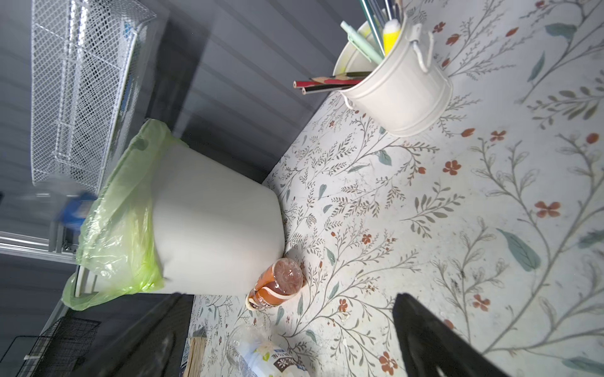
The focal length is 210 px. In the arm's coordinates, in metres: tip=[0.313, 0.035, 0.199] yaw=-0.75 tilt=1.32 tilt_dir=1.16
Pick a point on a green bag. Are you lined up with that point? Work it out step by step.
Green bag: pixel (116, 250)
Where the gripper would land if lowered vertically: (460, 333)
Error right in the picture ≈ -0.249 m
Error up in the picture ≈ 0.087 m
Picture right, in the arm's axes = (cos(yaw), sin(yaw)) = (cos(-0.75), sin(-0.75)) = (0.732, -0.682)
Picture up, in the arm's axes = (-sin(yaw), cos(yaw)) = (0.682, 0.732)
Move = error right × picture right + error up × picture up = -0.249 × (0.732, -0.682) + 0.087 × (0.682, 0.732) = (-0.123, 0.234) m
New position = tip + move = (0.313, 0.035) + (-0.123, 0.234) = (0.190, 0.269) m
Length of the move = √((-0.123)² + 0.234²) = 0.264 m
Lined up (within 0.02 m)? 0.264 ≥ 0.02, so no
